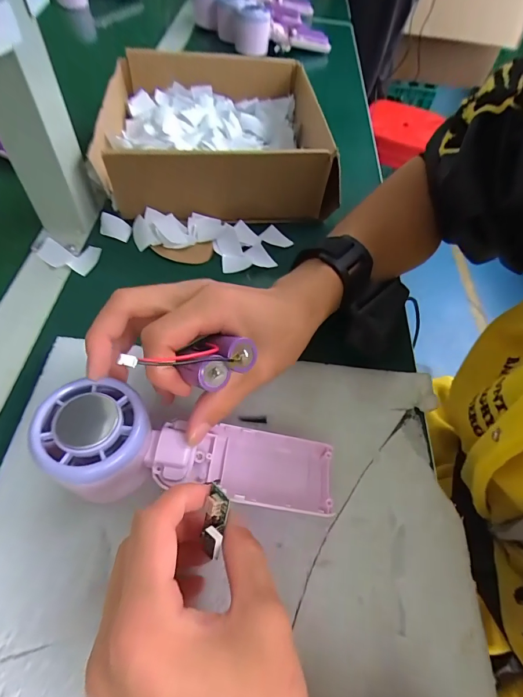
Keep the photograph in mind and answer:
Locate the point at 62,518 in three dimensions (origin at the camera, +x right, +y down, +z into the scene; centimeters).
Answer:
(-11.3, 9.6, 20.7)

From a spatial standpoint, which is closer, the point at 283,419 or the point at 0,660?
the point at 0,660

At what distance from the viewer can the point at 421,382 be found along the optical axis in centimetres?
28.3

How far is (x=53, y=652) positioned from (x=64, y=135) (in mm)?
348

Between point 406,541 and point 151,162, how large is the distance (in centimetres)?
33.3

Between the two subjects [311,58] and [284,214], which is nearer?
[284,214]

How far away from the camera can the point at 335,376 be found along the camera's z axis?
0.918 feet

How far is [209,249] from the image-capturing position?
34.3cm

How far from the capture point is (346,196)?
0.900m

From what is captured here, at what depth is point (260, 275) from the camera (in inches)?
13.29

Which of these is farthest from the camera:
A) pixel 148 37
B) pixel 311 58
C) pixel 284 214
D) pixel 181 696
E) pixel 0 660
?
pixel 148 37

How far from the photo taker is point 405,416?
0.267 m

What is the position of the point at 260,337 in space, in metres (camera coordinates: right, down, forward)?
(-0.001, -0.006, 0.209)

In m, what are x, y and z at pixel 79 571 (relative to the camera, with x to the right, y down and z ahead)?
(-0.098, 0.120, 0.197)

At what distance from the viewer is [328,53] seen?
2.076ft

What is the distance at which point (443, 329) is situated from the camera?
1.175 metres

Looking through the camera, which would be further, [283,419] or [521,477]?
[283,419]

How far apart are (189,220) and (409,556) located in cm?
32.0

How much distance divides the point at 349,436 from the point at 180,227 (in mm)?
244

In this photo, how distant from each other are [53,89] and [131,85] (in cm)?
17.4

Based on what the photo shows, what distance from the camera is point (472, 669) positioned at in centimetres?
18.8

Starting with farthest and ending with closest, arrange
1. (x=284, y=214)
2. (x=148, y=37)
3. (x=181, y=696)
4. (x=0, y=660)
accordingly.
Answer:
(x=148, y=37) → (x=284, y=214) → (x=0, y=660) → (x=181, y=696)

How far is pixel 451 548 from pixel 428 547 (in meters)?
0.014
